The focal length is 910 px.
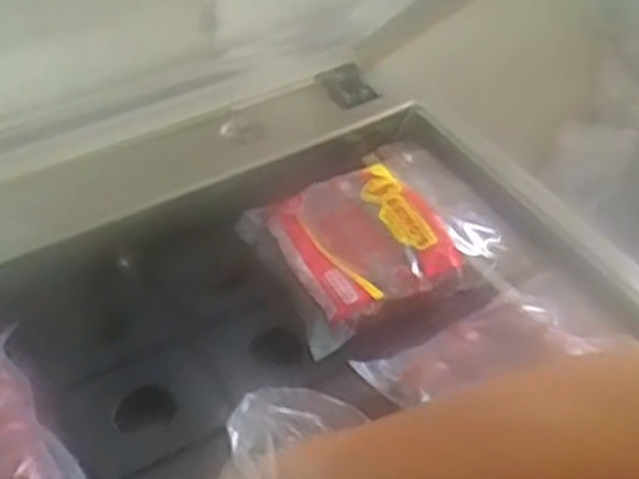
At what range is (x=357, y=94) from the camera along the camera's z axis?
2.416ft

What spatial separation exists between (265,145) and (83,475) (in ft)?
0.935

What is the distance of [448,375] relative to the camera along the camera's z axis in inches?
21.57

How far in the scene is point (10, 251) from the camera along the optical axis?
66.4 centimetres

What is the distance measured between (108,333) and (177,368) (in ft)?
0.173

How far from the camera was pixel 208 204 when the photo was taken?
680mm

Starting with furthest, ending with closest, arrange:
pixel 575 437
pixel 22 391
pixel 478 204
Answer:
pixel 478 204, pixel 22 391, pixel 575 437

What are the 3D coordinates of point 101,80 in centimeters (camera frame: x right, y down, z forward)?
(-16.4, -12.0, 69.5)

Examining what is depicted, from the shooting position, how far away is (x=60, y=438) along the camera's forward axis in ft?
1.805

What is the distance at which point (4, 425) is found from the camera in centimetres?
54.3

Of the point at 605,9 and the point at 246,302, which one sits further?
the point at 605,9

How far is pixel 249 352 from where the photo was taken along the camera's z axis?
596 millimetres

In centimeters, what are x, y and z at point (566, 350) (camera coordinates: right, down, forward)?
(15.0, 6.7, 54.5)

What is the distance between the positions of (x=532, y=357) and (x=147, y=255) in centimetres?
27.8

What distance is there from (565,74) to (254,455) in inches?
46.09

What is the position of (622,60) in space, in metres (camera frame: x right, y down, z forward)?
(0.460, -0.271, 1.359)

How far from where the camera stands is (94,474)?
0.545 meters

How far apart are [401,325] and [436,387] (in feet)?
0.219

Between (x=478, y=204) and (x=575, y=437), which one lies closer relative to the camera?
(x=575, y=437)

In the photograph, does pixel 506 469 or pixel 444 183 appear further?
pixel 444 183

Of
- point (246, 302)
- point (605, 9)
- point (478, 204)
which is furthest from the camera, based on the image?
point (605, 9)

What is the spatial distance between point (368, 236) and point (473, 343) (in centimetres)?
11.8

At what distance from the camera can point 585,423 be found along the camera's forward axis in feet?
1.078
